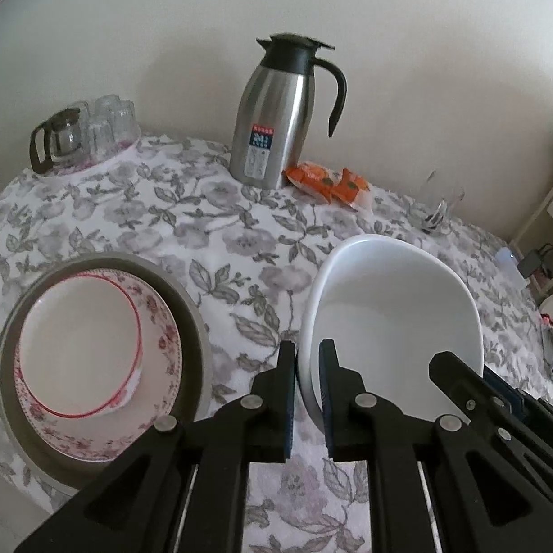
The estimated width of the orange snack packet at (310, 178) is 8.0 centimeters.
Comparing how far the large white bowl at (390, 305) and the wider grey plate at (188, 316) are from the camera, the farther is the wider grey plate.
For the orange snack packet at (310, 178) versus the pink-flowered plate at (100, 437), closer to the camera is the pink-flowered plate.
